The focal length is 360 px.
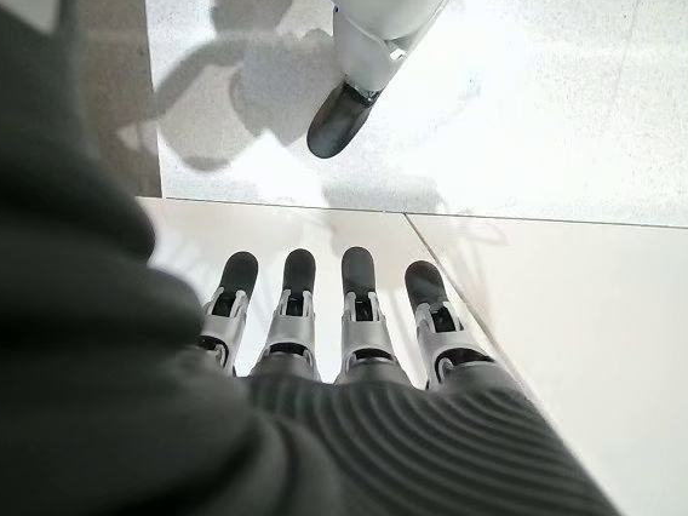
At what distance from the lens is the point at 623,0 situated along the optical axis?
543mm

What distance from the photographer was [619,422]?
197 millimetres

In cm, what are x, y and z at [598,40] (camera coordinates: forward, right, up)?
(56.2, 36.3, 31.2)

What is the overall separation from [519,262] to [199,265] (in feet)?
1.045

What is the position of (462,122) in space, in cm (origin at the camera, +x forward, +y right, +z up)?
(59.6, 18.3, 21.2)

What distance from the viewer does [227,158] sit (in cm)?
58.8

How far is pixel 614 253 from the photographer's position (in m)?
0.431

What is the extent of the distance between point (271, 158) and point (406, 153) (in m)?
0.221

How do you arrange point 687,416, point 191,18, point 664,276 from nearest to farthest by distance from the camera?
point 687,416
point 664,276
point 191,18

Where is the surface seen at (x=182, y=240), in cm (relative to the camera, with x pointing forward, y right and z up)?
(38.5, -18.2, 2.0)

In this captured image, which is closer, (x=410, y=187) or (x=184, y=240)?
(x=184, y=240)

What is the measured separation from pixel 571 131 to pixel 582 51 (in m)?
0.111

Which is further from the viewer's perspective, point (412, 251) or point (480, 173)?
point (480, 173)

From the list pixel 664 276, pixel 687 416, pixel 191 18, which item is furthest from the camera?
pixel 191 18

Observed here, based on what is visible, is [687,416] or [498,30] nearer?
[687,416]

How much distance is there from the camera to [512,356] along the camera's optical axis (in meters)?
0.240

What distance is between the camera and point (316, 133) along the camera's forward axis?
0.556 m

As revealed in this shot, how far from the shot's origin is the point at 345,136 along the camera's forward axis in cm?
55.9

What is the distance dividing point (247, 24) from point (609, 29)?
0.520m

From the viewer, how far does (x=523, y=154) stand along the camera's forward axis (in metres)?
0.617

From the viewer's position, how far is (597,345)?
261mm

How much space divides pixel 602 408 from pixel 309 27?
1.851 ft

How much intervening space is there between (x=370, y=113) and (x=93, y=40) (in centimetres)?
44.6
